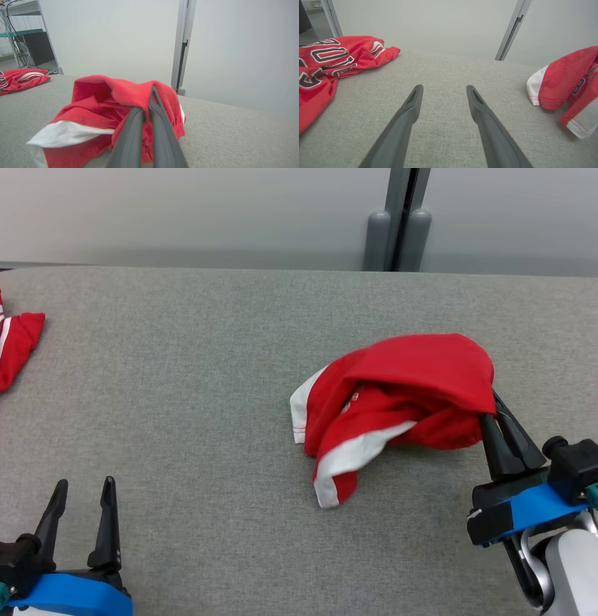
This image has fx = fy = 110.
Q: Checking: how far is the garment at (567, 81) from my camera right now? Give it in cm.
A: 18.8
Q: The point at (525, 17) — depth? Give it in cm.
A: 56.6
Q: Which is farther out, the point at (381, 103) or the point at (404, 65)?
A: point at (404, 65)
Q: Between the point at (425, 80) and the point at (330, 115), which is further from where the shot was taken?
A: point at (425, 80)
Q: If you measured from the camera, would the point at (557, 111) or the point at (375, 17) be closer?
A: point at (557, 111)
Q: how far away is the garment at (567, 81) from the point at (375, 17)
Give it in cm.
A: 80.8
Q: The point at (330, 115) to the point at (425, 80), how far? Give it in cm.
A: 16.4
